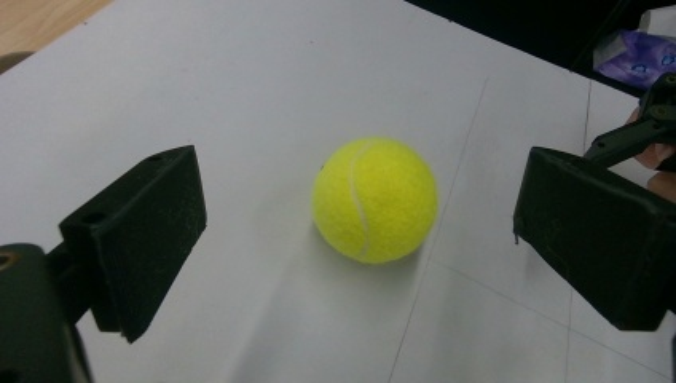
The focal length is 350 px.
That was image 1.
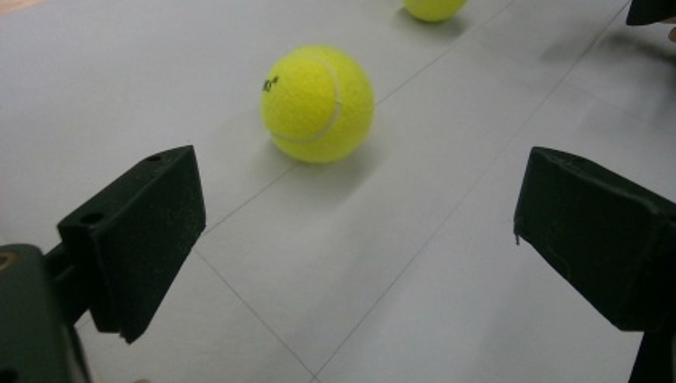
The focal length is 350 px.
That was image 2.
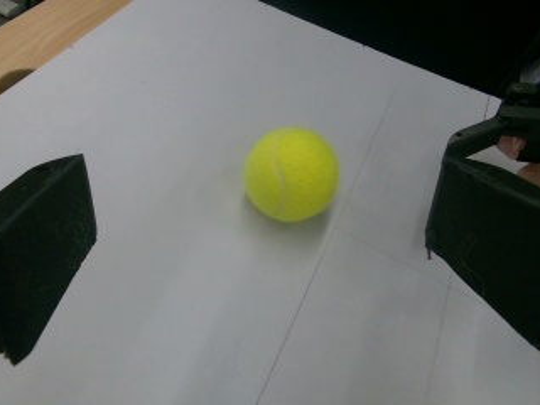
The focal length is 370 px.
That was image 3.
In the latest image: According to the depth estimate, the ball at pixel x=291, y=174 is 23.2 cm from the camera.
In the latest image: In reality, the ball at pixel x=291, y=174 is 6.3 cm wide.
